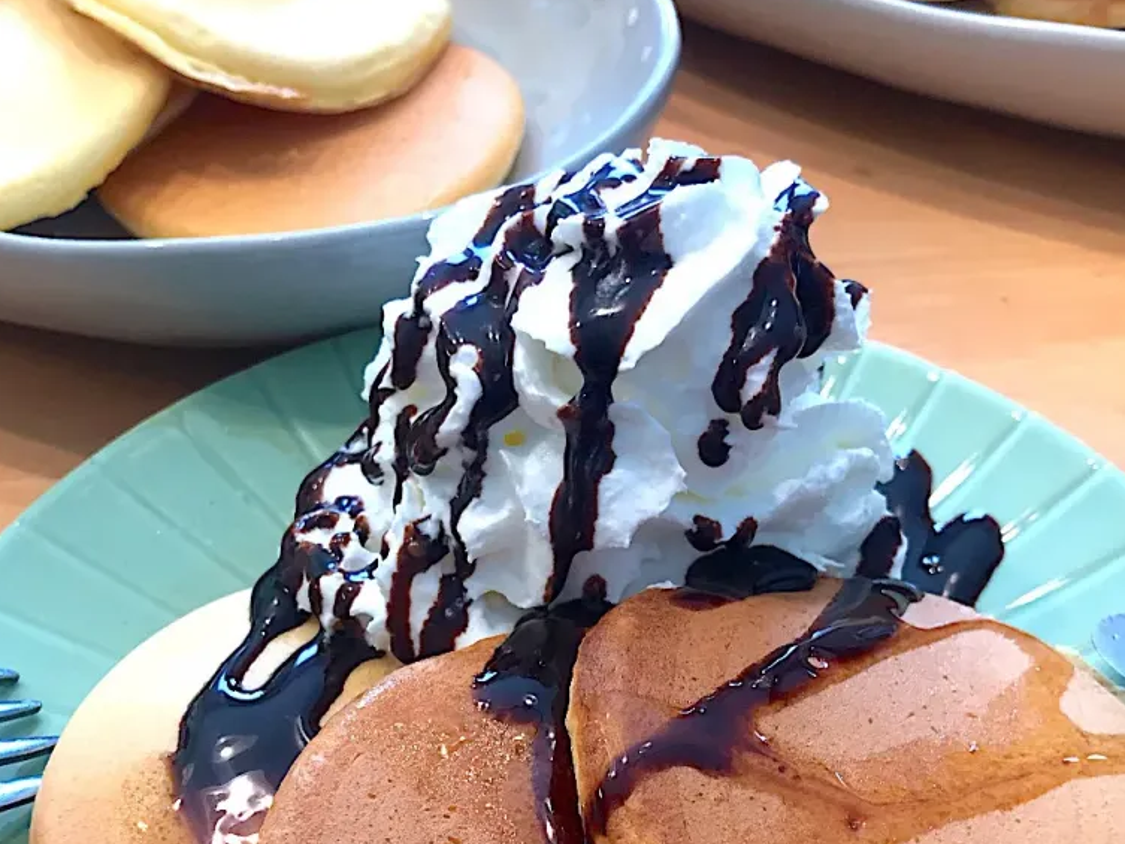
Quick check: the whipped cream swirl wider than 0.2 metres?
no
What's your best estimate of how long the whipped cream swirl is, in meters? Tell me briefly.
In real life, the whipped cream swirl is about 0.106 metres long.
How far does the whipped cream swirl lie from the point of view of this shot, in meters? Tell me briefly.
From where the picture was taken, the whipped cream swirl is about 0.327 metres away.
